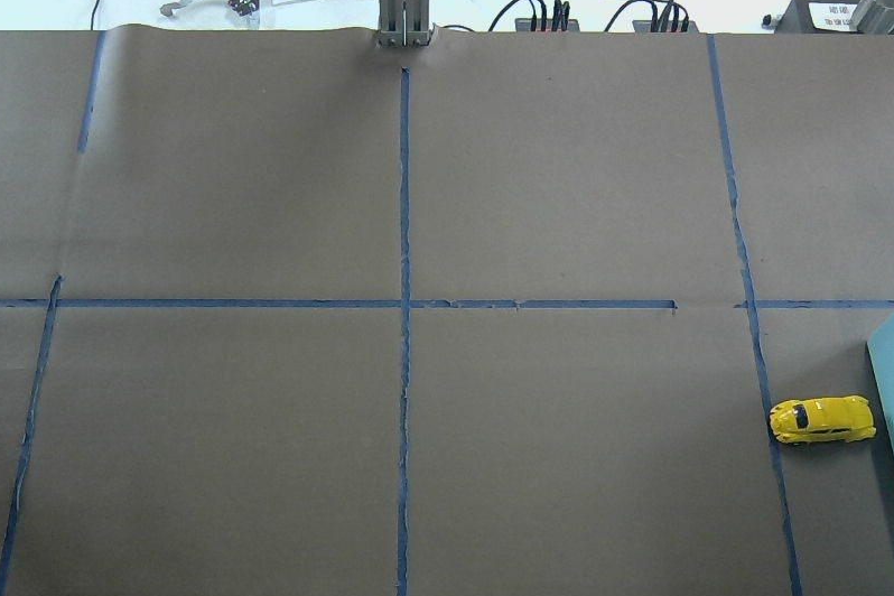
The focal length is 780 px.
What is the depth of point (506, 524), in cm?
81.0
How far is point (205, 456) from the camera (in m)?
0.831
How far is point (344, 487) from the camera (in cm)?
82.1
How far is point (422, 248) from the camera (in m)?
0.926
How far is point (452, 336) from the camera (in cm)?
88.7
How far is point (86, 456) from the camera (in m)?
0.828
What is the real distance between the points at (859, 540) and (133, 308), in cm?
82.2
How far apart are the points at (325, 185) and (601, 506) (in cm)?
49.8
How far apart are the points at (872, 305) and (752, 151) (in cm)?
23.9
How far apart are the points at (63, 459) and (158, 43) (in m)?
0.567
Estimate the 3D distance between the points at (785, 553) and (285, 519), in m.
0.514
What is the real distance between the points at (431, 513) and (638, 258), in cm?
39.3
